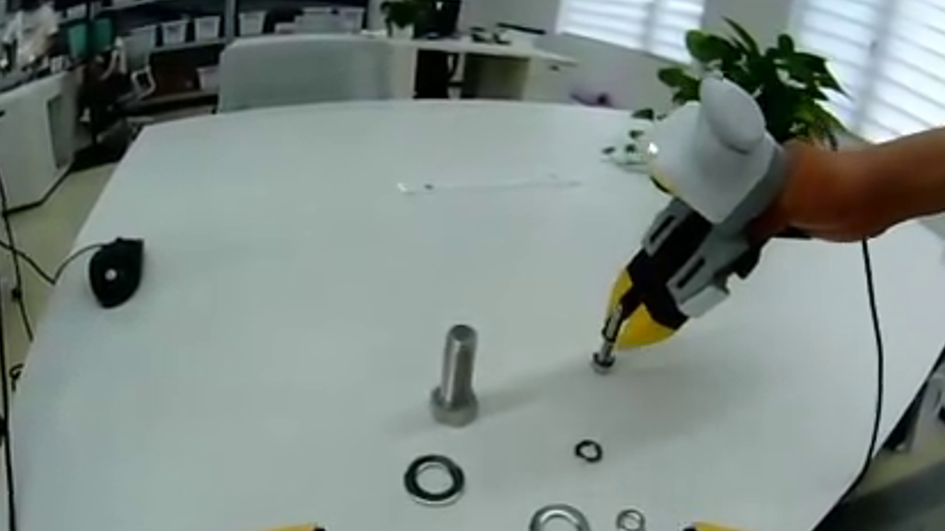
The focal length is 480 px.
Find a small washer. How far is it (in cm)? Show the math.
Location: (424, 465)
Endpoints: (403, 479), (463, 479)
Size in pixels = 463 - 403 = 60 px
True size ≈ 3.6 cm
Distance = focal length · true size / size in pixels = 480 · 3.6 / 60 = 28.8 cm
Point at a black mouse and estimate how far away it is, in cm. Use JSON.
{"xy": [117, 259], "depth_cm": 36.9}
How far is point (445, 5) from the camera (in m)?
3.073
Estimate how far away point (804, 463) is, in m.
0.322
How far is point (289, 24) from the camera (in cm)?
361.0
